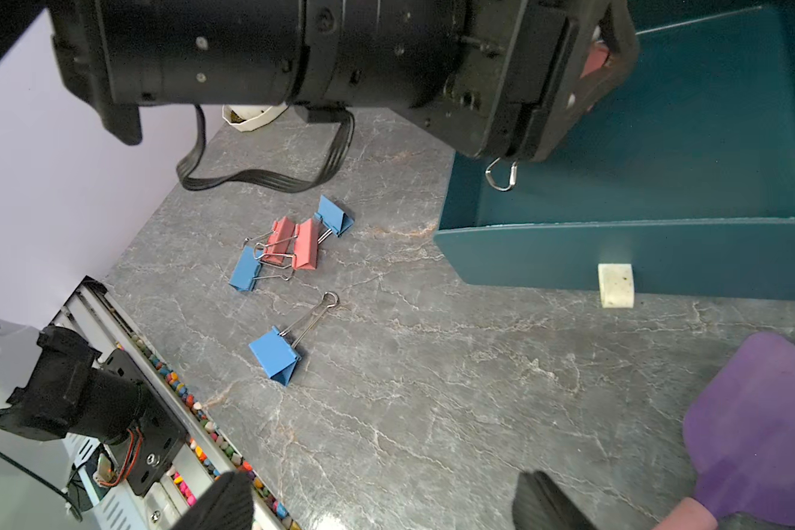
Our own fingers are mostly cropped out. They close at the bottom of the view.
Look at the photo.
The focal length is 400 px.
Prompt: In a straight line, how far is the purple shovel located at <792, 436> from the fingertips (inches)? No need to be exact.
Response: 10

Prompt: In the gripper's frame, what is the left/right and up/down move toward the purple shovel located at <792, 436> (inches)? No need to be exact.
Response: 9 to the right / 3 down

